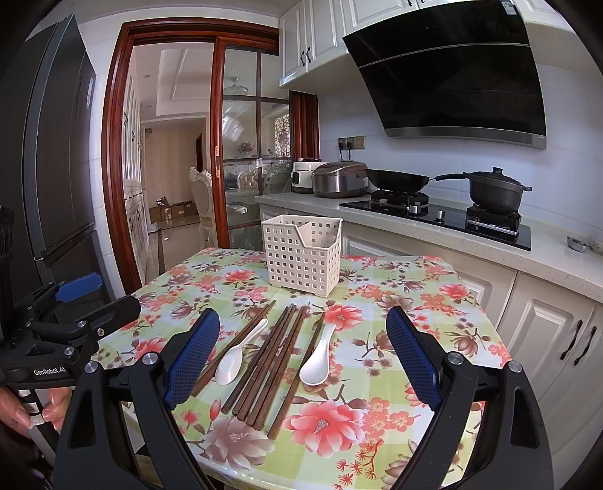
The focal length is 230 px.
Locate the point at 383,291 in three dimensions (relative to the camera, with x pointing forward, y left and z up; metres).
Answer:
(0.480, -0.174, -0.091)

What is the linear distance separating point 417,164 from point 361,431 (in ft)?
4.277

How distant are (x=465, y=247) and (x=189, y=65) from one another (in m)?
3.813

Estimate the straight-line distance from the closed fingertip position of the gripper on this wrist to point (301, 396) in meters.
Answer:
0.184

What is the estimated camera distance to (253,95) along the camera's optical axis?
4.879 feet

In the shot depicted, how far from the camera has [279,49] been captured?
140.8 centimetres

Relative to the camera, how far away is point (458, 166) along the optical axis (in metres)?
0.941

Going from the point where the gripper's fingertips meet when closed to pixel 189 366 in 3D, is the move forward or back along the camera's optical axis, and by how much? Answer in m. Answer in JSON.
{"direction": "back", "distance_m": 0.049}

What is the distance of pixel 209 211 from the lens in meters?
2.467

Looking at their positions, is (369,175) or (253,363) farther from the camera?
(369,175)

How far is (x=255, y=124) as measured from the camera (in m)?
1.580

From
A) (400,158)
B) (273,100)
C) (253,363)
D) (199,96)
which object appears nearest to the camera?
(253,363)

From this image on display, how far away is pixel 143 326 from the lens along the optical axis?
35.6cm

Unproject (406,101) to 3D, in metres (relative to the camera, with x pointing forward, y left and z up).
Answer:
(0.905, -0.510, 0.732)

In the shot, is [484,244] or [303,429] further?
[484,244]

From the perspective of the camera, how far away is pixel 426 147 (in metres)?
1.067

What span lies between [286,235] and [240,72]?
1667 mm

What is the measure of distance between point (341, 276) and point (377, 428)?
15.22 inches

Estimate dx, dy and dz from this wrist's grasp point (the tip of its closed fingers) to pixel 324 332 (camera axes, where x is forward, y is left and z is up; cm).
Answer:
(20.9, -3.1, -9.0)

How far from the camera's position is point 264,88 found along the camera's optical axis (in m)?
1.502

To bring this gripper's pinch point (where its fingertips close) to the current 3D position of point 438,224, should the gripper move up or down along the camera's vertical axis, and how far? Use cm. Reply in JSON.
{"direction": "up", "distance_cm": 11.6}

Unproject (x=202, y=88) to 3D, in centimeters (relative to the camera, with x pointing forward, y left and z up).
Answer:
(328.2, 189.4, 300.9)

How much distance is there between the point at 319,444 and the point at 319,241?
0.400 metres

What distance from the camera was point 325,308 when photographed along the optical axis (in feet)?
1.421

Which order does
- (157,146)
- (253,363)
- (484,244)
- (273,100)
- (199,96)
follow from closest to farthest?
(253,363) → (484,244) → (273,100) → (199,96) → (157,146)

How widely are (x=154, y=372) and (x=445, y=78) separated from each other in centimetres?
118.6
